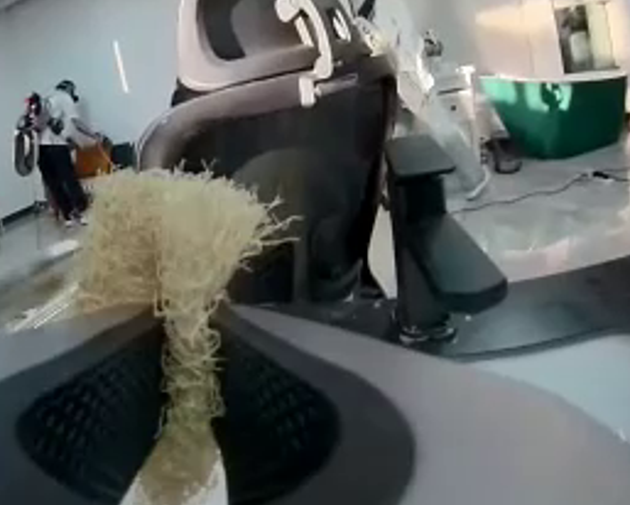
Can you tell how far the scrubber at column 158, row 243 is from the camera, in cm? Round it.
9 cm.
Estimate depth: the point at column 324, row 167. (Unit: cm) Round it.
61 cm.
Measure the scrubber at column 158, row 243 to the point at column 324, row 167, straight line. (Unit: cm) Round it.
54 cm.
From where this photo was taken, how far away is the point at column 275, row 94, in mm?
410 mm.
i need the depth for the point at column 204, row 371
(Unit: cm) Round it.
11 cm.
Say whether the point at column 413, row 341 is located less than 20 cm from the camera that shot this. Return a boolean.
False
